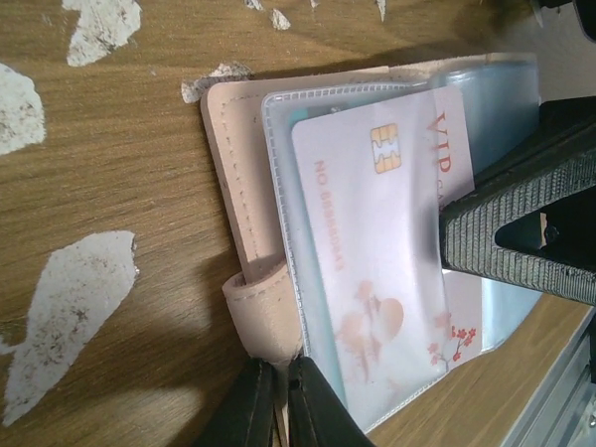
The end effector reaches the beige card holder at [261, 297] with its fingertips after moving 0.4 centimetres to the left, 2.5 centimetres up and 0.0 centimetres forward.
